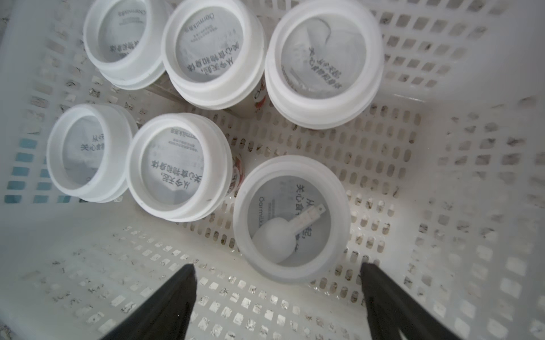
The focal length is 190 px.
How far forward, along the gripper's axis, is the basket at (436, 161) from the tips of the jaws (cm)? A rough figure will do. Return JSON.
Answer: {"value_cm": 8}
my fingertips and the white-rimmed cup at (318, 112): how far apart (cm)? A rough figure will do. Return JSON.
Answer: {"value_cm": 8}
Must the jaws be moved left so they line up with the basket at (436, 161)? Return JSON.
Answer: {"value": false}
